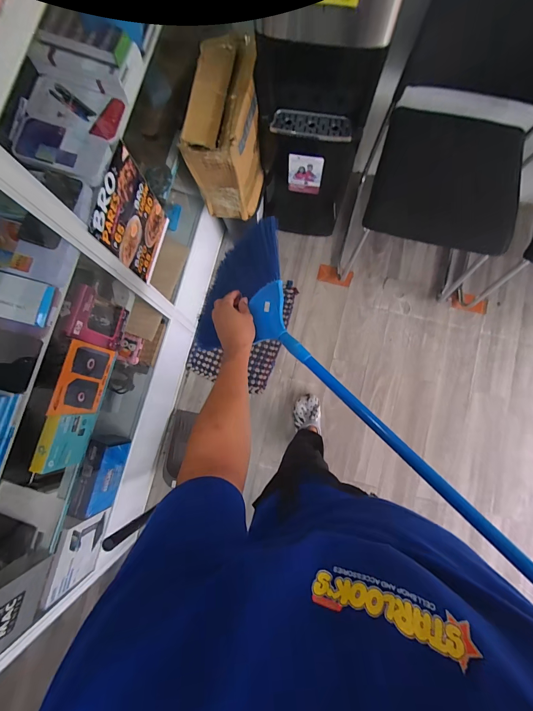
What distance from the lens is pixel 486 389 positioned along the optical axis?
1328 mm

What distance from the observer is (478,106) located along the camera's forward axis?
1077 mm

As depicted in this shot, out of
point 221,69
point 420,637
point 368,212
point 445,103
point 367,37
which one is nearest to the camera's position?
point 420,637

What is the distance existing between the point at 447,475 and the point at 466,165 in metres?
1.238

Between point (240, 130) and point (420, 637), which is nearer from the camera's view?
point (420, 637)

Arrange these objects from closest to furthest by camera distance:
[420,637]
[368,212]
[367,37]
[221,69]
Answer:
[420,637] → [367,37] → [221,69] → [368,212]

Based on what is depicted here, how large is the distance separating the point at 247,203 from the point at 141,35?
48.9cm

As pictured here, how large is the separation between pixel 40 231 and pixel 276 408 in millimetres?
1028

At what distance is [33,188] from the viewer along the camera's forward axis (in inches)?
19.49

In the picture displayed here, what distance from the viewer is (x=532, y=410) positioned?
1310mm

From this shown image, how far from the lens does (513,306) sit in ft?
4.414

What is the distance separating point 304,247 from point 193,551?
137.0cm

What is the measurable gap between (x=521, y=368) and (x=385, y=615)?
1.524 m

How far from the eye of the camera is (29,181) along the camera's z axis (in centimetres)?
48.8

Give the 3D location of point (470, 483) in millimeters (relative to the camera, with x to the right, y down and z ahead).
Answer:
(825, 519, 1270)

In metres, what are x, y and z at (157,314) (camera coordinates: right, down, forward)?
(-0.370, -0.138, 1.062)

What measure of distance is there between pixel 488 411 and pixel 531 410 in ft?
0.566

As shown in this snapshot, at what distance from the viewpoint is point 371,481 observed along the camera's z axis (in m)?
1.294

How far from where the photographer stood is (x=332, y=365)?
4.500 feet

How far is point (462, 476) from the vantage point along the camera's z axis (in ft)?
4.191

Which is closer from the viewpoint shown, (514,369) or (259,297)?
(259,297)

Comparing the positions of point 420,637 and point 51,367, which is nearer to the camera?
point 420,637

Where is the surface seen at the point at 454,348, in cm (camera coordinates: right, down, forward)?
(81.4, -3.0, 135.9)
